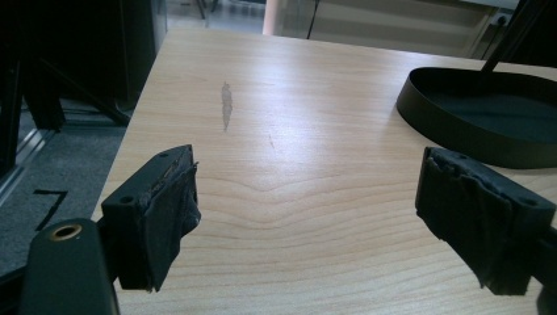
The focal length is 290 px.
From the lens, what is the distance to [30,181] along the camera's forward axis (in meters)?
0.906

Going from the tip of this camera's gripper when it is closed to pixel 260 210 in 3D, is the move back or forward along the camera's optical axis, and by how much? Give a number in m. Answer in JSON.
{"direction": "forward", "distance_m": 0.052}

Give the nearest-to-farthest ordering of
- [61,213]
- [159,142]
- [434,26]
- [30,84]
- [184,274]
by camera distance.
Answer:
[184,274], [159,142], [61,213], [30,84], [434,26]

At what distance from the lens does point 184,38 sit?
0.379 metres

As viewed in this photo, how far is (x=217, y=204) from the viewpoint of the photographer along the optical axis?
0.164 meters

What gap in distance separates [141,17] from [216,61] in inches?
40.86

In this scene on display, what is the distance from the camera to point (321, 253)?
0.488ft

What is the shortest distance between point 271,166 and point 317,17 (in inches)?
58.48

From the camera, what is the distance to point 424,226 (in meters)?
0.176

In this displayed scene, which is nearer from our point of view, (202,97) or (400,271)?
(400,271)

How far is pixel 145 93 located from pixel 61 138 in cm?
110.9

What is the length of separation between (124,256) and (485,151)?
0.278 m

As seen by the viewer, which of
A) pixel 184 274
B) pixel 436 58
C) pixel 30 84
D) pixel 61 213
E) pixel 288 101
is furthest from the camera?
pixel 30 84

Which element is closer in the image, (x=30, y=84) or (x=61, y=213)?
(x=61, y=213)

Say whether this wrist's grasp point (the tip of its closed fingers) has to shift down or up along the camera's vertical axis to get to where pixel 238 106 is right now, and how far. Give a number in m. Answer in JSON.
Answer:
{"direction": "up", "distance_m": 0.053}

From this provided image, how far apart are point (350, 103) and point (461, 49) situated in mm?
1740

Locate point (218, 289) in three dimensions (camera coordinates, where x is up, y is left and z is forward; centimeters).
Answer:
(-5.8, 2.6, 12.6)

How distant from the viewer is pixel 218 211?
0.523 feet

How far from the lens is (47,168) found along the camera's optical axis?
962mm

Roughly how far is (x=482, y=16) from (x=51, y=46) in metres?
2.041

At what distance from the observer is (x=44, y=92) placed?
1022 mm

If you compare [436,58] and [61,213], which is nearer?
[436,58]

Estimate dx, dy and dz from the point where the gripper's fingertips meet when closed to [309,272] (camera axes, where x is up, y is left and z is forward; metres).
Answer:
(-0.049, -0.005, 0.026)

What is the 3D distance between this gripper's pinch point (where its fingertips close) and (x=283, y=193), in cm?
6.8

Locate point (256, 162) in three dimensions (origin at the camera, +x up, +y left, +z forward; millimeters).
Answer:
(-3, 15, 199)

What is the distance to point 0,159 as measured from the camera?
86.8 centimetres

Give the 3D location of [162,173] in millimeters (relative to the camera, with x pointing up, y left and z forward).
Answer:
(-4, 31, 76)
